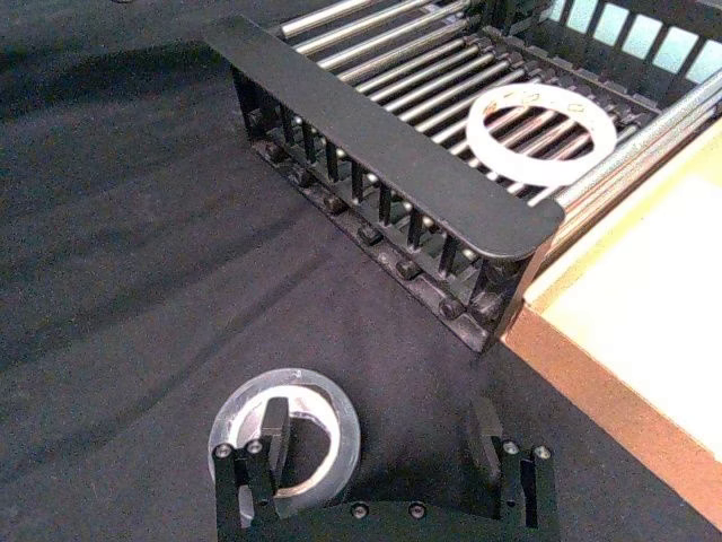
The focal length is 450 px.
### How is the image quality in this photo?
Grainy, with overexposed bright areas

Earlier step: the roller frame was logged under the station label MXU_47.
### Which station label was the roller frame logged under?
MXU_47

### Which of these two is further from the camera: the silver tape at pixel (336,419), the white tape at pixel (485,125)? Answer in a sentence.
Of the silver tape at pixel (336,419) and the white tape at pixel (485,125), the more remote from the camera is the white tape.

### Which would the camera see as farther away: the spot at (100,283) or the spot at (131,28)? Answer in a sentence.
Of the spot at (100,283) and the spot at (131,28), the one sitting further away is the spot at (131,28).

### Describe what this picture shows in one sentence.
A black gripper is over a clear tape-like roll on dark cloth, near a black frame of metal rollers holding a white ring and a brown-edged, box-like object with a bright surface.

